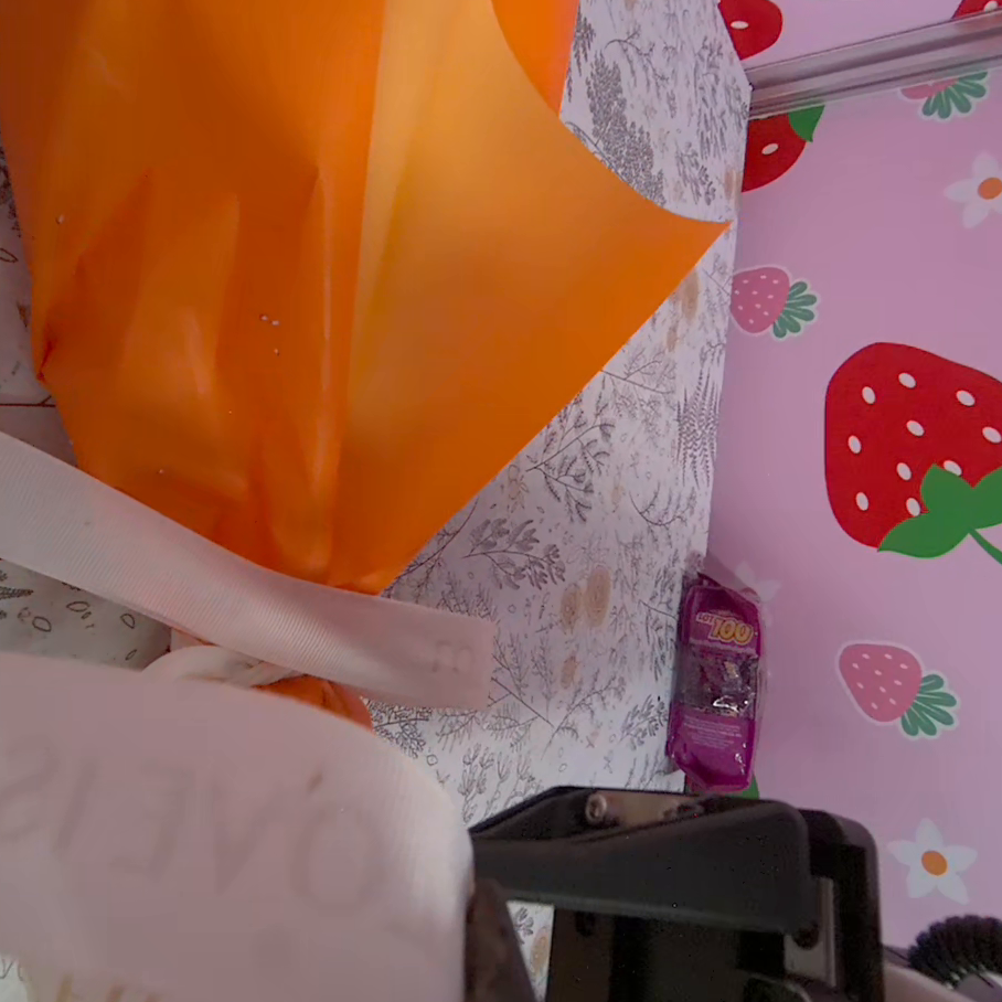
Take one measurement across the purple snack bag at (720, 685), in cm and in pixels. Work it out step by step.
Real span ≈ 6.7 cm
Opposite edges: (676, 681), (760, 690)
Span in pixels = √((760 − 676)² + (690 − 681)²) = 84 px
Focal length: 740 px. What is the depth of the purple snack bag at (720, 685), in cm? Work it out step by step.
Depth = focal length × real span ÷ span in pixels = 740 × 6.7 ÷ 84 = 59.0 cm
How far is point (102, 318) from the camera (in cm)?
17.2
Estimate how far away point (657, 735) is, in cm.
61.9
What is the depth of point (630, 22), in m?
0.480
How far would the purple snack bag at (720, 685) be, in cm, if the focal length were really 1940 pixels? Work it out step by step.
Depth = focal length × real span ÷ span in pixels = 1940 × 6.7 ÷ 84 = 154.7 cm
